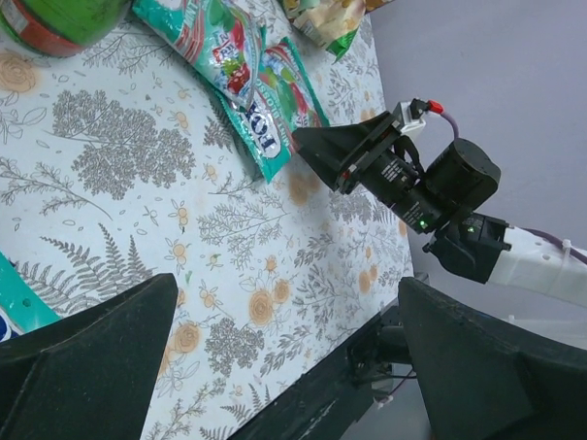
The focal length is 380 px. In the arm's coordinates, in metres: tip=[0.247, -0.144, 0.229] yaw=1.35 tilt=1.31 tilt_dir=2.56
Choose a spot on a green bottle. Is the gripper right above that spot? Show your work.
Green bottle: at (58, 28)
Where the gripper would land: (58, 303)
Error right in the image ≈ -0.047 m
Error up in the image ≈ 0.173 m
Image right, in the arm's axes = (cos(yaw), sin(yaw)) = (cos(1.35), sin(1.35)) = (0.219, 0.976)
Image up, in the arm's axes = (-sin(yaw), cos(yaw)) = (-0.976, 0.219)
Move = error right × image right + error up × image up = -0.047 × (0.219, 0.976) + 0.173 × (-0.976, 0.219) = (-0.179, -0.008) m
Goal = tip + move = (0.247, -0.144) + (-0.179, -0.008) = (0.068, -0.152) m
Distance to move = √((-0.179)² + (-0.008)²) = 0.179 m
Lined up (within 0.02 m)? 0.179 ≥ 0.02, so no
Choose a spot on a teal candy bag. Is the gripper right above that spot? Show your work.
Teal candy bag: at (215, 36)
Where the gripper would land: (58, 303)
Error right in the image ≈ 0.085 m
Error up in the image ≈ 0.262 m
Image right, in the arm's axes = (cos(yaw), sin(yaw)) = (cos(1.35), sin(1.35)) = (0.219, 0.976)
Image up, in the arm's axes = (-sin(yaw), cos(yaw)) = (-0.976, 0.219)
Move = error right × image right + error up × image up = 0.085 × (0.219, 0.976) + 0.262 × (-0.976, 0.219) = (-0.237, 0.140) m
Goal = tip + move = (0.247, -0.144) + (-0.237, 0.140) = (0.010, -0.004) m
Distance to move = √((-0.237)² + 0.140²) = 0.275 m
Lined up (within 0.02 m)? 0.275 ≥ 0.02, so no
